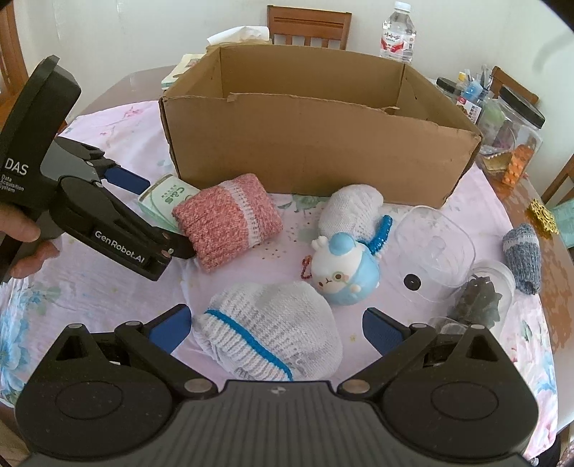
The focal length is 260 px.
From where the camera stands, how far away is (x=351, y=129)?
193 millimetres

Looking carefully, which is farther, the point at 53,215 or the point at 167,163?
the point at 167,163

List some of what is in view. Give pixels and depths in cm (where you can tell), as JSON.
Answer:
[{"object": "grey sock roll", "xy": [522, 259]}, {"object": "pink sock roll", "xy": [229, 223], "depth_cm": 19.2}, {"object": "water bottle", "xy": [398, 32]}, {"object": "green tissue pack", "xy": [163, 195], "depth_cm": 23.2}, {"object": "clear plastic container", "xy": [430, 251]}, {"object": "blue band", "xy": [250, 340]}]

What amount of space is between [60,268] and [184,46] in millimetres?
1348

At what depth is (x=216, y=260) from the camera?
0.202 metres

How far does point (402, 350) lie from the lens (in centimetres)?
7.1

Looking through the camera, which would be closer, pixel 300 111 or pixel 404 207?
pixel 300 111

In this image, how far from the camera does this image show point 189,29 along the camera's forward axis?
0.946 meters

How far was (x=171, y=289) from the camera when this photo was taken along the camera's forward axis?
0.655ft

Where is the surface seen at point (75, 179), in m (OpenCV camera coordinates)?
(-0.127, -0.042, 0.129)

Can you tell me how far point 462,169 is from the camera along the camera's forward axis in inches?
8.33

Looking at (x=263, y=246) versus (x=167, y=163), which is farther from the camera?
(x=167, y=163)

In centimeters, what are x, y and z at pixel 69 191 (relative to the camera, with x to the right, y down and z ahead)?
(-11.6, -3.1, 11.3)

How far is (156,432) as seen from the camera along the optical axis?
37 millimetres

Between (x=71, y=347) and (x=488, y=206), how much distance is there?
0.422 meters

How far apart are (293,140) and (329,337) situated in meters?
0.153

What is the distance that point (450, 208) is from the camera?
0.874 ft

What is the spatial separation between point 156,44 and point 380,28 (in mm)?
1127
